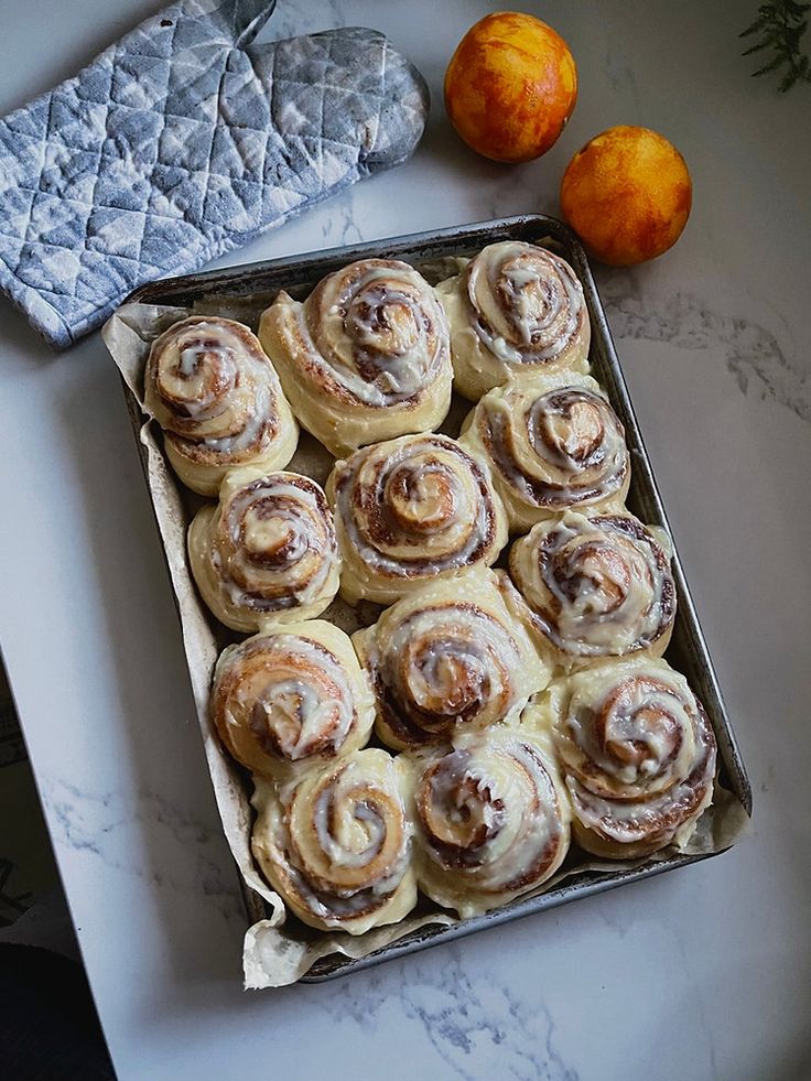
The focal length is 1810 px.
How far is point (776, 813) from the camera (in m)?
0.953
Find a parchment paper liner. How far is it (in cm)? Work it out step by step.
Pixel: (207, 644)
Edges: (108, 324), (428, 925)
Apparent size = sqrt((428 - 108)**2 + (925 - 324)**2) = 681 px
True size ~ 33.6 cm
Distance = focal length * true size / apparent size = 1810 * 33.6 / 681 = 89.3 cm
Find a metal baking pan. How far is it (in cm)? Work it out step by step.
Pixel: (642, 500)
Edges: (378, 241), (626, 880)
Apparent size = sqrt((626 - 378)**2 + (880 - 241)**2) = 685 px
True size ~ 35.4 cm
Distance = focal length * true size / apparent size = 1810 * 35.4 / 685 = 93.5 cm
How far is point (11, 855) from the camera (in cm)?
108.3
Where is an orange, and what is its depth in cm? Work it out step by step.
Pixel: (510, 86)
Edges: (506, 160), (516, 12)
Apparent size = sqrt((516 - 506)**2 + (160 - 12)**2) = 148 px
True size ~ 7.8 cm
Distance = focal length * true size / apparent size = 1810 * 7.8 / 148 = 95.4 cm
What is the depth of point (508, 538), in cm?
93.2
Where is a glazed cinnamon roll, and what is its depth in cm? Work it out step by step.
Pixel: (630, 754)
Edges: (604, 661), (657, 849)
Apparent size = sqrt((657 - 604)**2 + (849 - 661)**2) = 195 px
True size ~ 9.4 cm
Distance = focal length * true size / apparent size = 1810 * 9.4 / 195 = 87.3 cm
